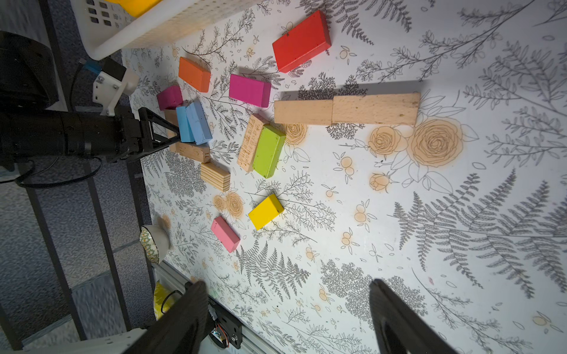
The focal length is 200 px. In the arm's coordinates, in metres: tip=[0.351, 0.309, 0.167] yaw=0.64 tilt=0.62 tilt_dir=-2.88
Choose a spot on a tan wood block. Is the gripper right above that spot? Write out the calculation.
Tan wood block: at (257, 122)
Spot straight below the gripper: (365, 197)
Error right in the picture ≈ -0.141 m
Error up in the picture ≈ 0.075 m
Picture right, in the arm's axes = (cos(yaw), sin(yaw)) = (cos(0.64), sin(0.64)) = (0.802, 0.597)
Picture up, in the arm's axes = (-sin(yaw), cos(yaw)) = (-0.597, 0.802)
Move = error right × picture right + error up × picture up = -0.141 × (0.802, 0.597) + 0.075 × (-0.597, 0.802) = (-0.158, -0.024) m
Target = tip + move = (0.351, 0.309) + (-0.158, -0.024) = (0.193, 0.285) m
Distance to move = √((-0.158)² + (-0.024)²) = 0.160 m
Lined up (within 0.02 m)? 0.160 ≥ 0.02, so no
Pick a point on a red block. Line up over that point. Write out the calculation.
Red block: at (306, 41)
Spot straight below the gripper: (365, 197)
Error right in the picture ≈ -0.069 m
Error up in the picture ≈ 0.150 m
Picture right, in the arm's axes = (cos(yaw), sin(yaw)) = (cos(0.64), sin(0.64)) = (0.802, 0.597)
Picture up, in the arm's axes = (-sin(yaw), cos(yaw)) = (-0.597, 0.802)
Move = error right × picture right + error up × picture up = -0.069 × (0.802, 0.597) + 0.150 × (-0.597, 0.802) = (-0.145, 0.079) m
Target = tip + move = (0.351, 0.309) + (-0.145, 0.079) = (0.206, 0.388) m
Distance to move = √((-0.145)² + 0.079²) = 0.165 m
Already lined up (within 0.02 m)? 0.165 ≥ 0.02, so no
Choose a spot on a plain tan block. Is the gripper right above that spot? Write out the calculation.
Plain tan block: at (373, 108)
Spot straight below the gripper: (365, 197)
Error right in the picture ≈ 0.002 m
Error up in the picture ≈ 0.086 m
Picture right, in the arm's axes = (cos(yaw), sin(yaw)) = (cos(0.64), sin(0.64)) = (0.802, 0.597)
Picture up, in the arm's axes = (-sin(yaw), cos(yaw)) = (-0.597, 0.802)
Move = error right × picture right + error up × picture up = 0.002 × (0.802, 0.597) + 0.086 × (-0.597, 0.802) = (-0.050, 0.070) m
Target = tip + move = (0.351, 0.309) + (-0.050, 0.070) = (0.301, 0.379) m
Distance to move = √((-0.050)² + 0.070²) = 0.086 m
Lined up (within 0.02 m)? 0.086 ≥ 0.02, so no
